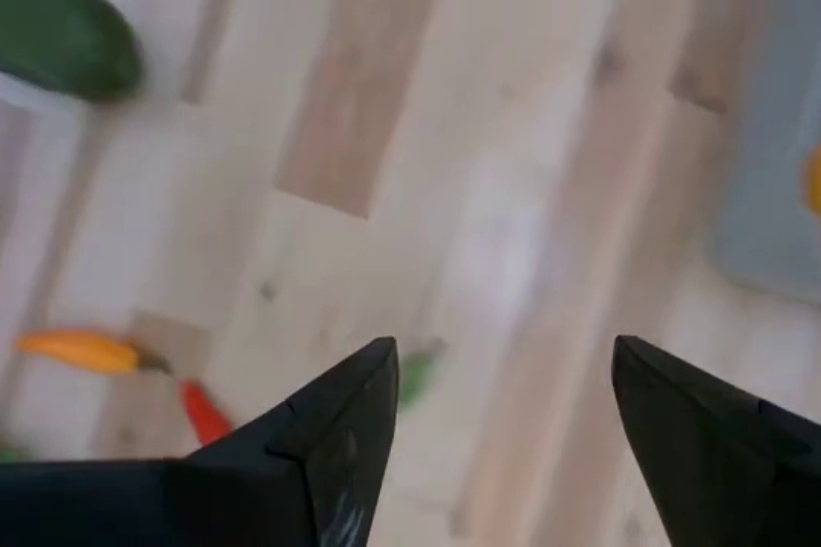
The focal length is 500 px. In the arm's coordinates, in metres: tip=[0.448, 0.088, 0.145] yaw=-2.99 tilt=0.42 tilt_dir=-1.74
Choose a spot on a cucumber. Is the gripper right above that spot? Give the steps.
Cucumber: at (57, 43)
Where the gripper would land: (441, 323)
Gap right in the image ≈ -0.153 m
Gap up in the image ≈ 0.110 m
Image right, in the arm's axes = (cos(yaw), sin(yaw)) = (cos(-2.99), sin(-2.99)) = (-0.989, -0.151)
Image up, in the arm's axes = (-sin(yaw), cos(yaw)) = (0.151, -0.989)
Move = gap right × image right + gap up × image up = -0.153 × (-0.989, -0.151) + 0.110 × (0.151, -0.989) = (0.168, -0.086) m
New position = tip + move = (0.448, 0.088) + (0.168, -0.086) = (0.616, 0.002) m
Distance to move = √(0.168² + (-0.086)²) = 0.189 m
Lined up (within 0.02 m)? 0.189 ≥ 0.02, so no
